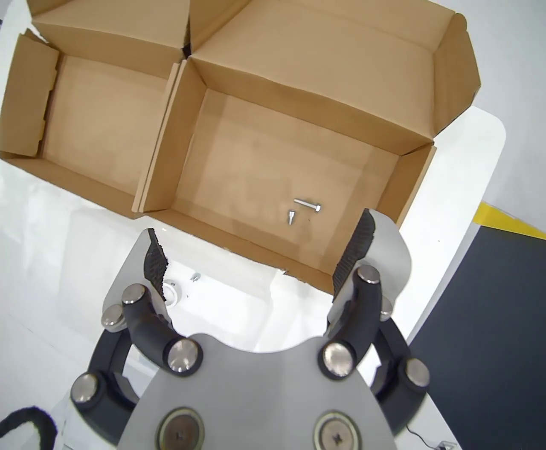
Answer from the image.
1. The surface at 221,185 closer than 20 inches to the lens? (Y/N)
Y.
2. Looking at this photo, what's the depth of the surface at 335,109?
24.1 centimetres.
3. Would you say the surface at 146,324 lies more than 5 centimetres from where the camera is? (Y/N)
Y.
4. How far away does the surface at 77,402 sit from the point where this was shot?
5.5 centimetres.
